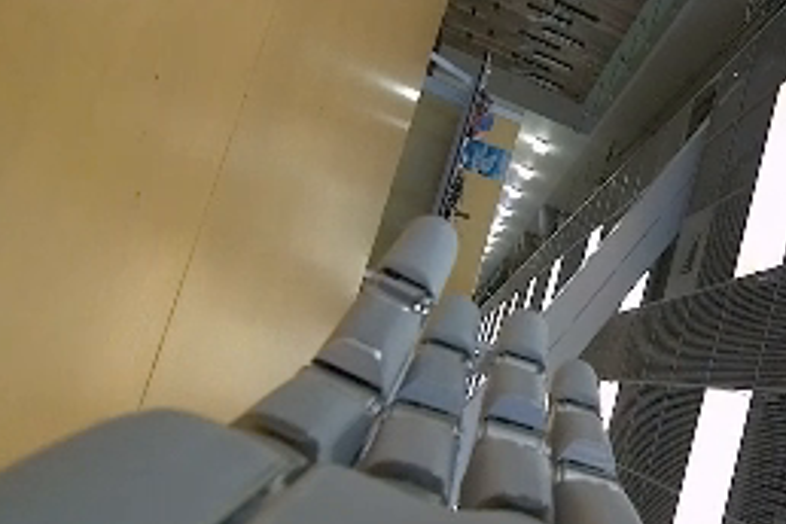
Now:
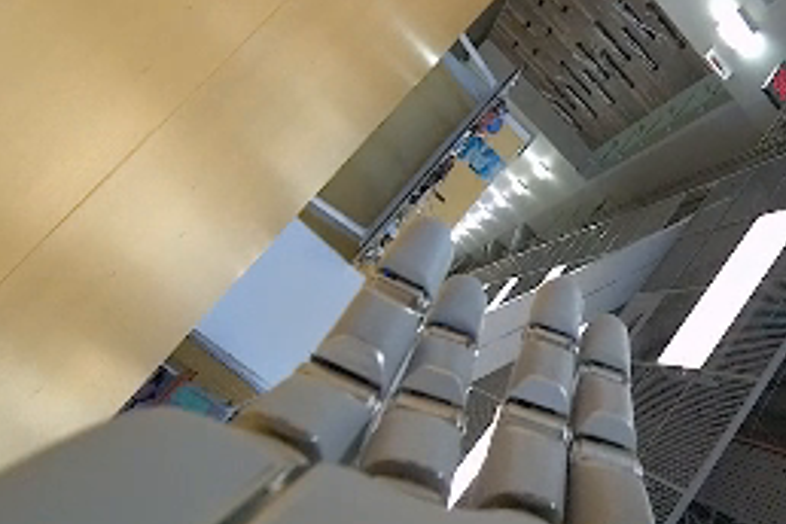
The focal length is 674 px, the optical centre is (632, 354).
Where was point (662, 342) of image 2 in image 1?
[731, 256]
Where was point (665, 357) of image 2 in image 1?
[740, 269]
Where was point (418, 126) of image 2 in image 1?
[419, 157]
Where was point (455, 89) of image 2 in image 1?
[438, 106]
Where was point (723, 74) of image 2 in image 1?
out of view
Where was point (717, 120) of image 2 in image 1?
[694, 11]
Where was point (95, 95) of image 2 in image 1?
[85, 276]
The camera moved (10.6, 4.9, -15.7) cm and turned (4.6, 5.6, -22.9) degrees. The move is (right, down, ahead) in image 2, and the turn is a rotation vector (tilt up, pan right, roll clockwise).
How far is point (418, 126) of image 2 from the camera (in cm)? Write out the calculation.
Match in image 1: (419, 157)
Lens distortion: small, but non-square pixels can throw off triangulation
Depth ≈ 364.9 cm
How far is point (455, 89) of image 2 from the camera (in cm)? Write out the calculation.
Match in image 1: (438, 106)
Lens distortion: small, but non-square pixels can throw off triangulation
Depth ≈ 373.8 cm
